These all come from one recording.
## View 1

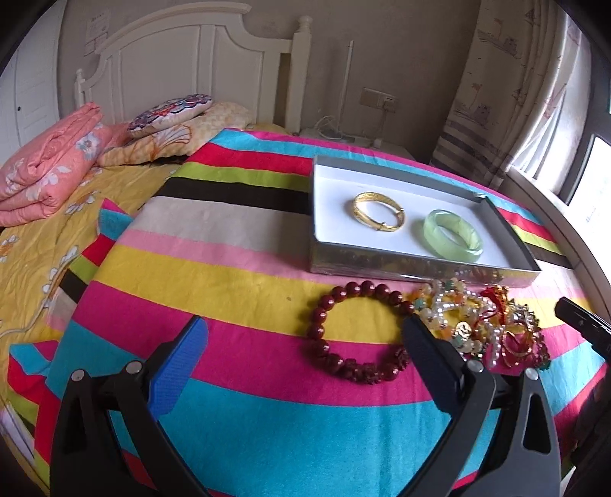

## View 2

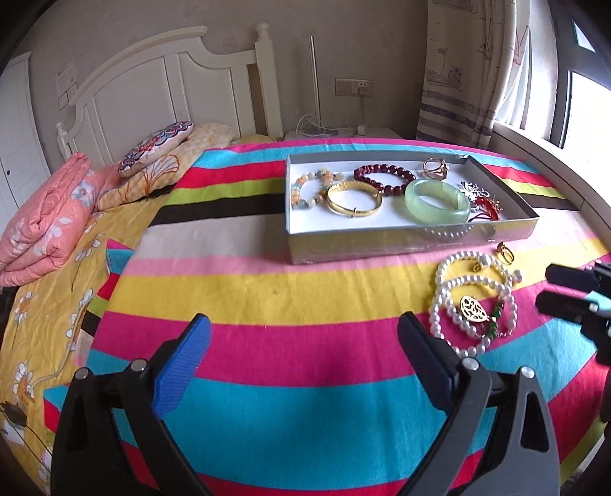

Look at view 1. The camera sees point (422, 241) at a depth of 23 centimeters.
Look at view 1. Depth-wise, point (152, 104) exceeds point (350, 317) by 72 centimeters.
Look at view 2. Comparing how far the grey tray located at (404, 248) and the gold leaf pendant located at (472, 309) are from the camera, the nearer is the gold leaf pendant.
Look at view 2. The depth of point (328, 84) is 88 centimeters.
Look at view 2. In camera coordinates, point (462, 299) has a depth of 14 centimeters.
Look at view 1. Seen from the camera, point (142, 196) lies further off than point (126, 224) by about 17 centimeters.
